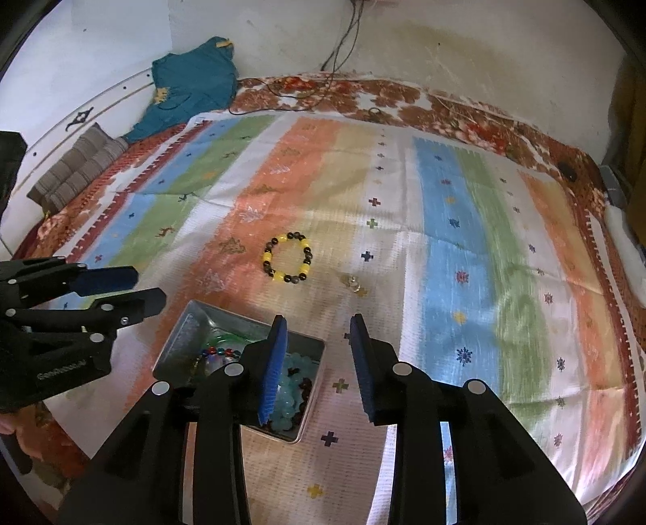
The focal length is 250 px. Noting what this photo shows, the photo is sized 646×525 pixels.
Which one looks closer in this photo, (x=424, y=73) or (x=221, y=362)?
(x=221, y=362)

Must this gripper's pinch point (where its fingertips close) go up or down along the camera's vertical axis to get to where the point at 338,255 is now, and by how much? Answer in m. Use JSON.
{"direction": "up", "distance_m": 0.048}

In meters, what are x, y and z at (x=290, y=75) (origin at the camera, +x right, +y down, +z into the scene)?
(-0.131, -0.762, 0.788)

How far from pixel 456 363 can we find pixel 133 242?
1.692ft

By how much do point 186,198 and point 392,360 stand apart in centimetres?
44.5

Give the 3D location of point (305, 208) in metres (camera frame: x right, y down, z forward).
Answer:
(-0.027, -0.087, 0.383)

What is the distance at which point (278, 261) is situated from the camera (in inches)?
12.84

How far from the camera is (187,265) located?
0.312 m

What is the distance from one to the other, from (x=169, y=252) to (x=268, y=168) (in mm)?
249

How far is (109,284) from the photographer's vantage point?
12.6cm

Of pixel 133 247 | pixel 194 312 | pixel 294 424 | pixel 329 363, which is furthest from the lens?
pixel 133 247

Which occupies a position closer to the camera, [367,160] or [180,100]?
[367,160]

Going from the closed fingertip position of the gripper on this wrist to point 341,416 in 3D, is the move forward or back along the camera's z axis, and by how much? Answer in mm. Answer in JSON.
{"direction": "forward", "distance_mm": 75}

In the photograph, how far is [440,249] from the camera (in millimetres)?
329

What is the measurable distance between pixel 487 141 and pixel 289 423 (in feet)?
2.815

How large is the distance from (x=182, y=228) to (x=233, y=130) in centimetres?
38.0

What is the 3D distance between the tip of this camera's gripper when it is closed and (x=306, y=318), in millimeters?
152

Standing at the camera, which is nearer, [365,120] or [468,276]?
[468,276]

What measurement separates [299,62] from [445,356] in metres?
1.072

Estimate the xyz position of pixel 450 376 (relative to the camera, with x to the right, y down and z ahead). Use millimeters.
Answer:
(141, 124, 226)

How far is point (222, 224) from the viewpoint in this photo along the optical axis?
1.202 ft

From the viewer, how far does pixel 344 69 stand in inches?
29.25

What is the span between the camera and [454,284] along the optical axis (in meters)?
0.299

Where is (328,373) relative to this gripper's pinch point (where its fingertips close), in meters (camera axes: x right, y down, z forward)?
(0.005, 0.075, 0.107)

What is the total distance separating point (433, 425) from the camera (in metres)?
0.050

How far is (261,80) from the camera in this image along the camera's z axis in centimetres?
78.3

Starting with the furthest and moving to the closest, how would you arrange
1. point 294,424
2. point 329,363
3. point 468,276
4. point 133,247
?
point 133,247, point 468,276, point 329,363, point 294,424
